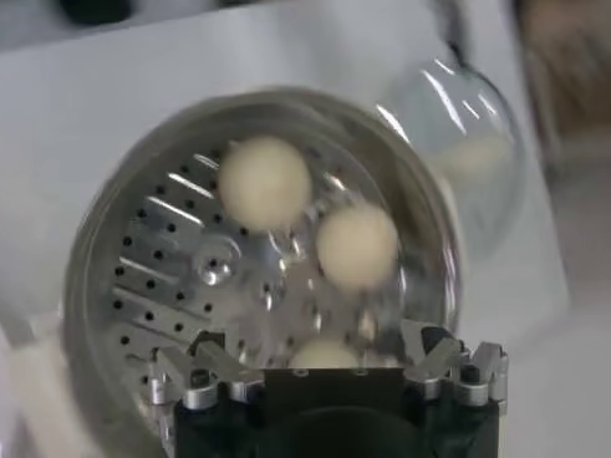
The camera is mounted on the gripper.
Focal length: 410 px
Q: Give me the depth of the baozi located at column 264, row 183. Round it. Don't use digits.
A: Thirty-one centimetres.
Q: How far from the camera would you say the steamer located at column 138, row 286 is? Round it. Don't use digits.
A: Thirty-one centimetres.
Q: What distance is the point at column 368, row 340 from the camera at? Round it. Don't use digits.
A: Thirty-nine centimetres.
